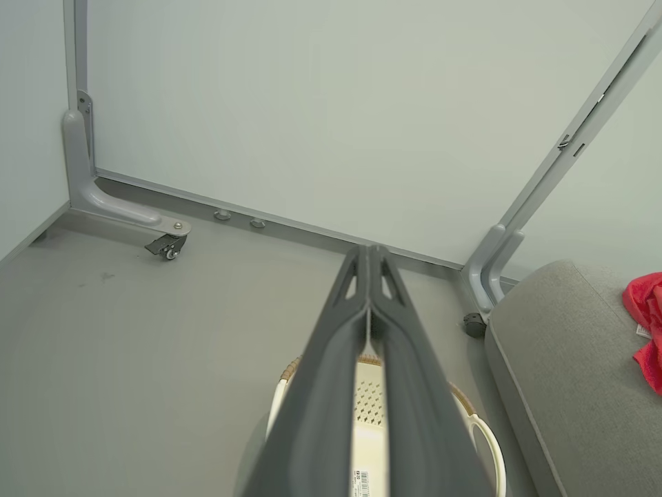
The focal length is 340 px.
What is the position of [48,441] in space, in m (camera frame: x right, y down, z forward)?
(-0.358, 0.245, 0.444)

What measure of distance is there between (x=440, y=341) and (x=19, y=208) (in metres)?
0.818

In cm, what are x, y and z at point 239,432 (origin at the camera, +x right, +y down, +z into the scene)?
(-13.5, 27.4, 52.1)

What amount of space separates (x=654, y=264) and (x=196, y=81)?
133.3cm

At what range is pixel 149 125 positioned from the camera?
0.687 metres

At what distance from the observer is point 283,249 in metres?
0.870

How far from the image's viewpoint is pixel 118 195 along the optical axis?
0.808 metres

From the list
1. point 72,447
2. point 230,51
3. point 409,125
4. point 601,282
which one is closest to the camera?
point 72,447

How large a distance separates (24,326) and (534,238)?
1.095m

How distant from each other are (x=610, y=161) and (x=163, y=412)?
1044mm

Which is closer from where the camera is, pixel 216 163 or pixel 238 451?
pixel 238 451

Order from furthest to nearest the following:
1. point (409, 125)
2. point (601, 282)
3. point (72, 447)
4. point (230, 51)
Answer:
point (409, 125), point (230, 51), point (601, 282), point (72, 447)

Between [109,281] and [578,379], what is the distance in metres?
0.808

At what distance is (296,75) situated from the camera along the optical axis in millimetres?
632

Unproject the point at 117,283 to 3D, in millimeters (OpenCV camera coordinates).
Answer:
(-388, 63, 645)

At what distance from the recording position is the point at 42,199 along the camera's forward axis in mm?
561

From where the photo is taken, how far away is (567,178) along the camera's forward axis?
774mm

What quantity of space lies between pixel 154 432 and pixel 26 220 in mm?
374

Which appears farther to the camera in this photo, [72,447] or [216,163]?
[216,163]

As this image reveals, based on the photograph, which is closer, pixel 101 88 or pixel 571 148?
pixel 101 88

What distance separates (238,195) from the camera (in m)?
0.791

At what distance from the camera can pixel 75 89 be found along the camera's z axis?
0.551 metres

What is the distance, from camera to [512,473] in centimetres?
58.4
